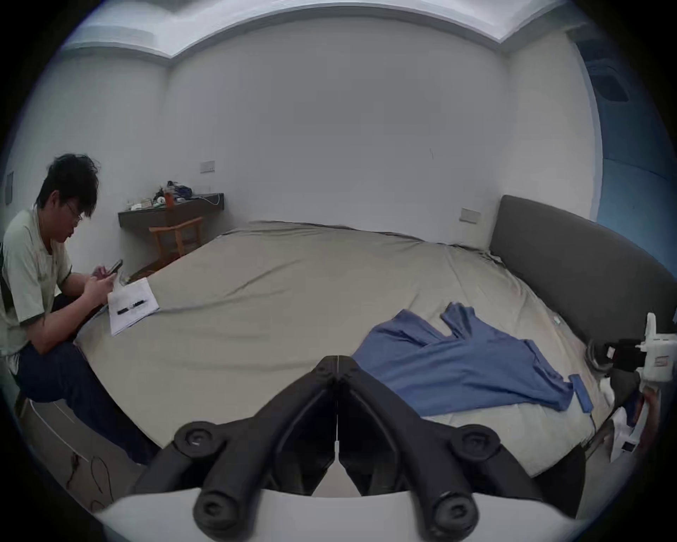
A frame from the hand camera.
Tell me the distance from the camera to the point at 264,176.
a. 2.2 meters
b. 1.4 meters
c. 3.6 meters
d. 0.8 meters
b.
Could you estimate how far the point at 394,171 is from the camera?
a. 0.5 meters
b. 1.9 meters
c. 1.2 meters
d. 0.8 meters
c.
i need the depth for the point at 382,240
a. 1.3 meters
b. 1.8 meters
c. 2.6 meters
a.
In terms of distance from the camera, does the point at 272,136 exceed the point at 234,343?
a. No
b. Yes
b.
